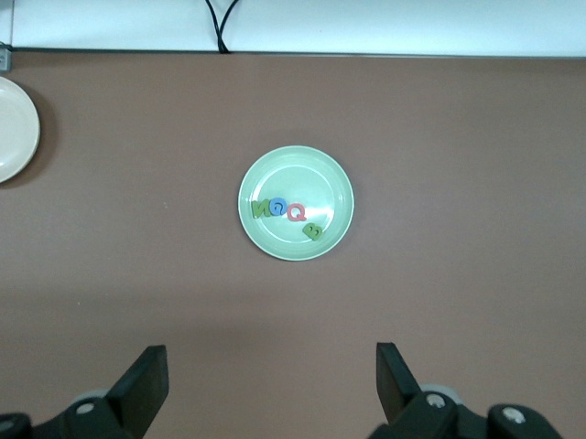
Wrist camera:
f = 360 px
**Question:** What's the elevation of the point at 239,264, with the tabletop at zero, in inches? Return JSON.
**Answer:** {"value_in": 0.0}

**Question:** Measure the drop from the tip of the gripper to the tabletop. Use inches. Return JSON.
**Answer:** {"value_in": 18.1}

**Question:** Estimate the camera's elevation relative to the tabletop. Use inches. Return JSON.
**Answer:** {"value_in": 24.7}

